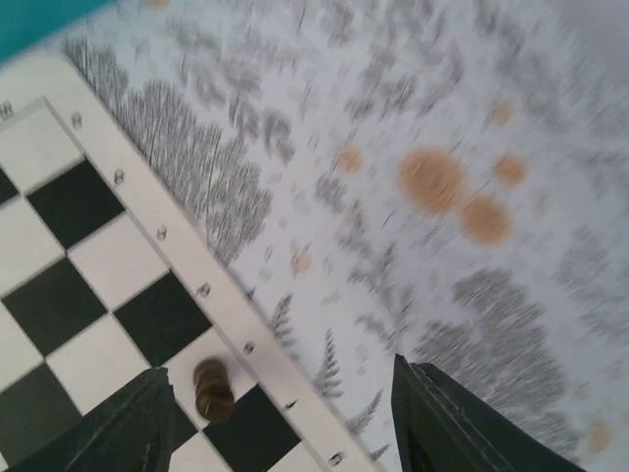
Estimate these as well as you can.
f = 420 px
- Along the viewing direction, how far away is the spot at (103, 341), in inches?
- 7.8 in.
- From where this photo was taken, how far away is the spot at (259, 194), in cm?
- 23.1 cm.
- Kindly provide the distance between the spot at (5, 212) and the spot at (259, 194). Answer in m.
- 0.129 m.
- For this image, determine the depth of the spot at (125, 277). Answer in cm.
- 20.6 cm.
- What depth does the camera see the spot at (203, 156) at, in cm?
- 22.7 cm.
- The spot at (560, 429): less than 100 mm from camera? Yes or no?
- No.
